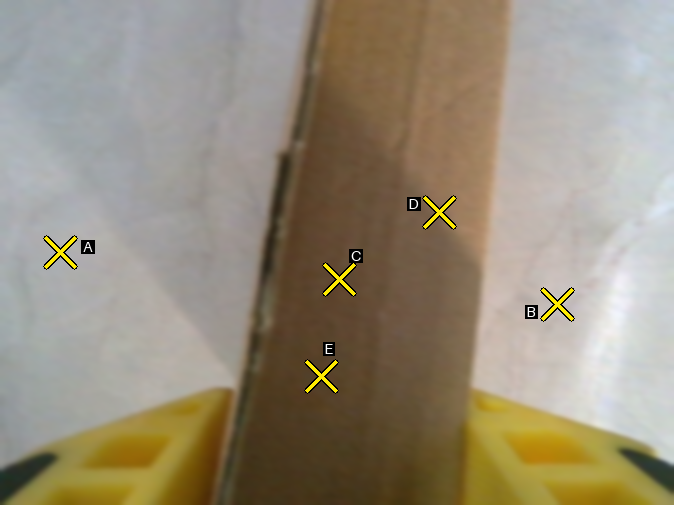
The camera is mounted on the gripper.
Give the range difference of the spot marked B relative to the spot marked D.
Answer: approximately 0.134 meters
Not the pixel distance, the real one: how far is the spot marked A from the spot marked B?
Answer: approximately 0.274 meters
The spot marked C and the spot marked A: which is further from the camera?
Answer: the spot marked A
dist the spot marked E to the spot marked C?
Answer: approximately 0.016 meters
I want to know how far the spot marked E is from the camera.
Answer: approximately 0.067 meters
